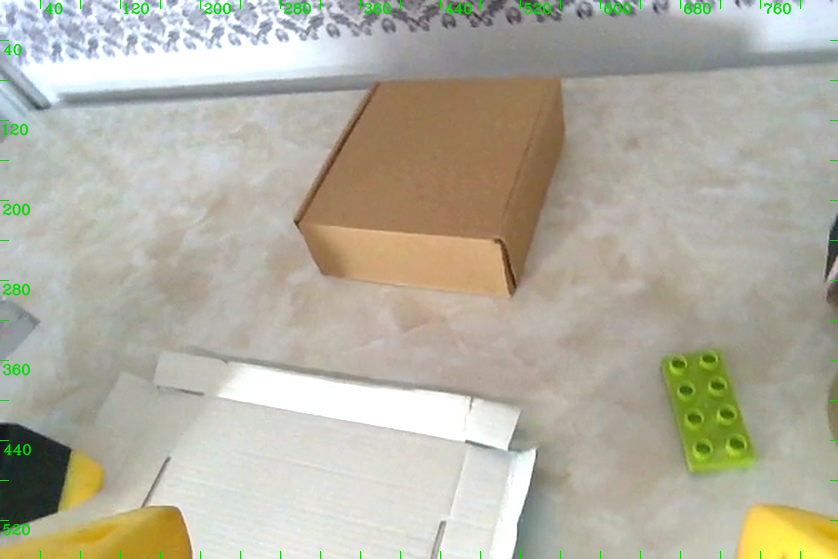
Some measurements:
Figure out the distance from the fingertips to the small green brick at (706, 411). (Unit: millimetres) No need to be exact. The gap is 233 mm.
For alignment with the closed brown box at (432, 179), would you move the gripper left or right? The closed brown box at (432, 179)? left.
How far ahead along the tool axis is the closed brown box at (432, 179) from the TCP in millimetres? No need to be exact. 312 mm or so.
